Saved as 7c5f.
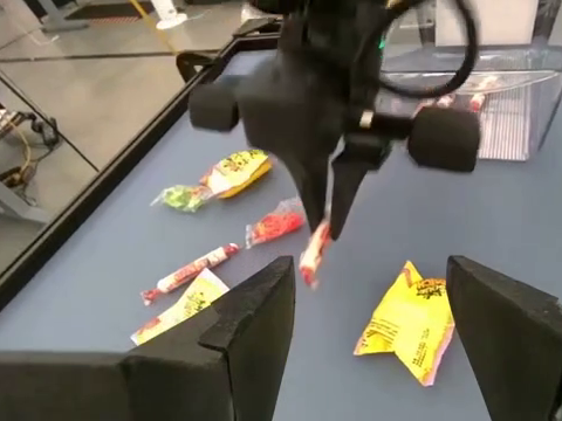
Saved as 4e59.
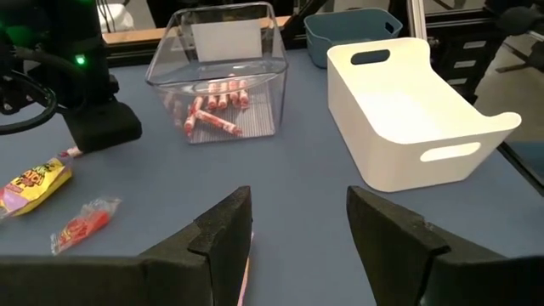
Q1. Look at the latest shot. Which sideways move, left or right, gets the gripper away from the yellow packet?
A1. right

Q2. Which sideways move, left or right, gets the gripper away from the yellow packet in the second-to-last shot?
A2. left

